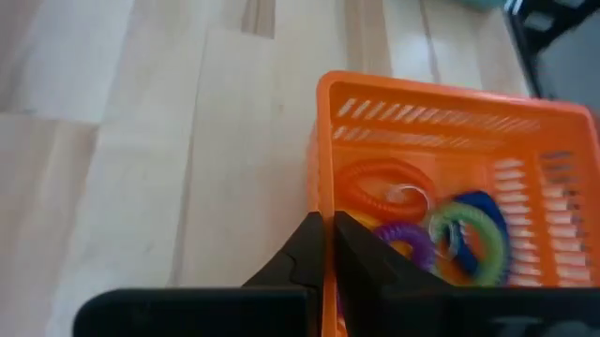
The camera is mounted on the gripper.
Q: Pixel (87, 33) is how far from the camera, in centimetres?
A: 17 cm
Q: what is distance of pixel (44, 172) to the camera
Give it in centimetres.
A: 14 cm
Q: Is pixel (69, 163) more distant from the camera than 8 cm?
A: yes
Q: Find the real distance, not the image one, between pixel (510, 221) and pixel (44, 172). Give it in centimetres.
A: 25 cm
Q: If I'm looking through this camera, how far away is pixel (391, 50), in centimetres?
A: 24 cm
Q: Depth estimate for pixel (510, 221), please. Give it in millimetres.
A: 180 mm
